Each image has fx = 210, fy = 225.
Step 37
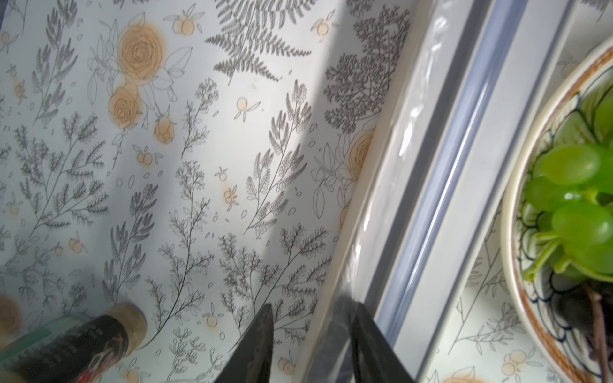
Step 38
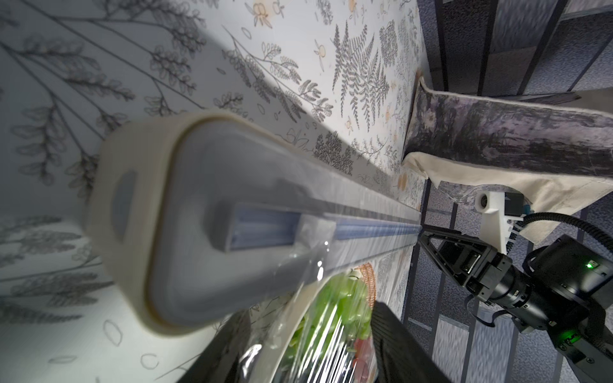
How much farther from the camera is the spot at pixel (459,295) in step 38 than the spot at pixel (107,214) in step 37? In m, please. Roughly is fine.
0.49 meters.
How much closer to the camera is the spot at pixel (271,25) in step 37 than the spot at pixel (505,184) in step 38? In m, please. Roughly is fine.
0.25 meters.
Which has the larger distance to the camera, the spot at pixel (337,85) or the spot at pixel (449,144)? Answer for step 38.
The spot at pixel (449,144).
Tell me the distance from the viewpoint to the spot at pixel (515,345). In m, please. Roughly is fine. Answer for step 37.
0.14 meters.
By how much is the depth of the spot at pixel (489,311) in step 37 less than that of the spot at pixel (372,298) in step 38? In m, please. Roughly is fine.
0.11 meters.
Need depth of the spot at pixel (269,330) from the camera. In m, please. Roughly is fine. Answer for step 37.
0.08 meters.
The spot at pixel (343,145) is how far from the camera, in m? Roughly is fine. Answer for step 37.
0.15 meters.
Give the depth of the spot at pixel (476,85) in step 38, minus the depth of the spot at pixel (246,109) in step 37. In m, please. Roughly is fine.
0.45 meters.
